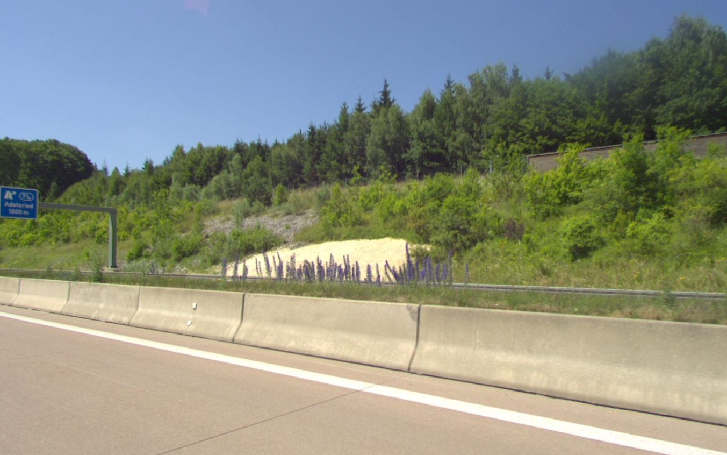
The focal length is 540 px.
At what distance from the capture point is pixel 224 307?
9.16 m

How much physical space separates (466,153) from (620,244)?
39757 mm

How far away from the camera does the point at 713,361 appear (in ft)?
15.9

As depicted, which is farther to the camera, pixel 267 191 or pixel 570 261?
pixel 267 191

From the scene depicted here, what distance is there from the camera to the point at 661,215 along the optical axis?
31.1 metres

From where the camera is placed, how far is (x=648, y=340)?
518 cm

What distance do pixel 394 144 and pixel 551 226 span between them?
141 ft

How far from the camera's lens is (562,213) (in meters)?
35.7

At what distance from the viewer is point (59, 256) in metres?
77.1

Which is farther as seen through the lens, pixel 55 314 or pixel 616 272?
pixel 616 272

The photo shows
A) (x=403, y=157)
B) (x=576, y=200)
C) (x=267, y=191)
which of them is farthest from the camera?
(x=403, y=157)

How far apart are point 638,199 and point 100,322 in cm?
2942

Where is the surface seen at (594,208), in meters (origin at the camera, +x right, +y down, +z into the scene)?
(13.81, -1.06, 33.08)

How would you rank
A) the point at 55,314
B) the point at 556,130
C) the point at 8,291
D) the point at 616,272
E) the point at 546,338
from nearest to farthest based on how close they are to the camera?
the point at 546,338 → the point at 55,314 → the point at 8,291 → the point at 616,272 → the point at 556,130

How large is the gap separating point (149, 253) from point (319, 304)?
58.3 meters

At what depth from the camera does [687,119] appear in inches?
2063

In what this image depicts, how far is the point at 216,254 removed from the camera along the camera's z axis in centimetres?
5189

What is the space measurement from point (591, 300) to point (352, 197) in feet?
146

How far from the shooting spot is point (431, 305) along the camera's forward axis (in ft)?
22.9

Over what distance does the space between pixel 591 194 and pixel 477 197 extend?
1020 centimetres

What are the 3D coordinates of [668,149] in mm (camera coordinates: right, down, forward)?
(20480, -5057, 37403)

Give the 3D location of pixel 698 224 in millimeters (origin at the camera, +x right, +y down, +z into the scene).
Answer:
(16863, -110, 27966)
